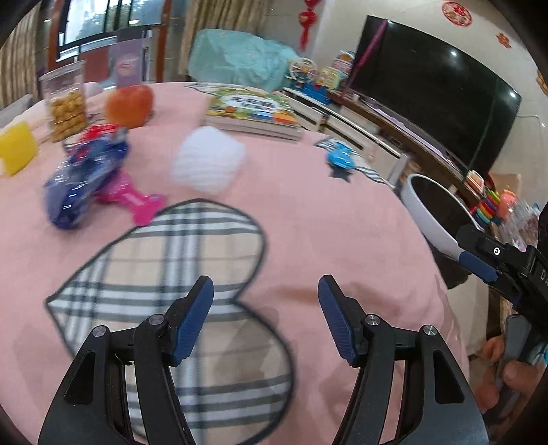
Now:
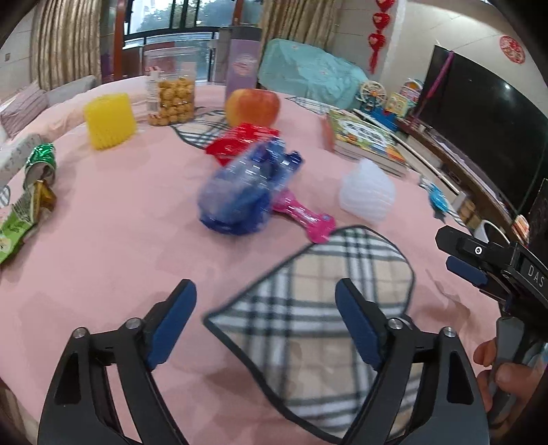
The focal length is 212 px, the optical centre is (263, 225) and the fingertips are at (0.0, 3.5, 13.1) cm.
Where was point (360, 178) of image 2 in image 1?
[184, 149]
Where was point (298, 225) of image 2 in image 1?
[127, 210]
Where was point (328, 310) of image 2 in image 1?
[136, 294]
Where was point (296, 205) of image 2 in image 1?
[130, 191]
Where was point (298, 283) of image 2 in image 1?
[112, 268]
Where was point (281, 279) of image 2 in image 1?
[99, 264]
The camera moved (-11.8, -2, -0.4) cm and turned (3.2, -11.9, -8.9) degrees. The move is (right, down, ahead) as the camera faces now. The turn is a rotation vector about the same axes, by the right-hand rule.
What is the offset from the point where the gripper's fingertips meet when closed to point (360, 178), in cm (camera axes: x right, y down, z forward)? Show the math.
Same point in image 1: (184, 149)
Lens distortion: too large to triangulate
Estimated depth ≈ 18.8 cm
Right of the camera ≈ 9.5 cm
Down from the camera ≈ -4.6 cm
Offset = (right, down, depth) − fingertips = (9.5, -4.6, 18.8) − (0.0, 3.5, 13.1) = (9.5, -8.1, 5.7) cm
Would closing now pinch that exact spot? no
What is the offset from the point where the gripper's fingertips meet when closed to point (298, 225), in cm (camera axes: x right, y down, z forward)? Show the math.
Same point in image 1: (127, 210)
Lens distortion: too large to triangulate
Estimated depth ≈ 19.5 cm
Right of the camera = (x − centre x) × depth ÷ focal length = (298 − 263) × 19.5 ÷ 212 = 3.2 cm
Down from the camera = (y − centre y) × depth ÷ focal length = (225 − 225) × 19.5 ÷ 212 = 0.0 cm
Offset = (right, down, depth) − fingertips = (3.2, 0.0, 19.5) − (0.0, 3.5, 13.1) = (3.2, -3.5, 6.4) cm
Would closing now pinch that exact spot? no
